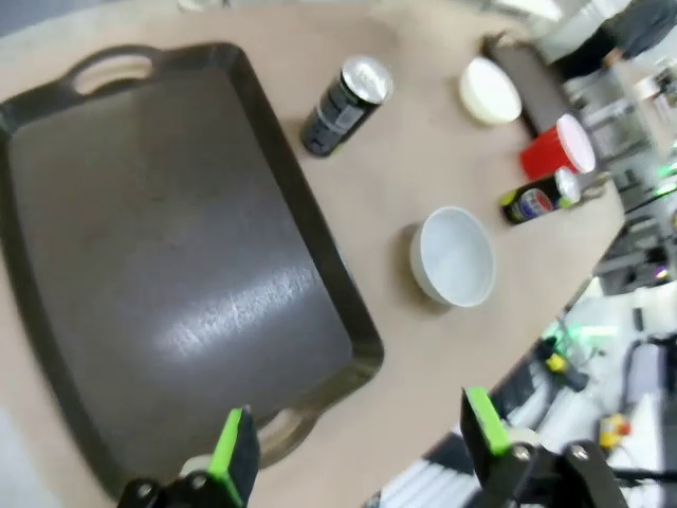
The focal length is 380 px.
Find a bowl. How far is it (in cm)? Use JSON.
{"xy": [452, 259], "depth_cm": 44.9}
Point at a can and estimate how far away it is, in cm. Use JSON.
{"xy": [363, 84], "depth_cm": 31.4}
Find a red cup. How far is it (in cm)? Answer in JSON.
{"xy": [563, 147], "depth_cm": 50.7}
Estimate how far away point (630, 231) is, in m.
2.209
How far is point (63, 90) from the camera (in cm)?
27.4
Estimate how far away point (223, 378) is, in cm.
31.8
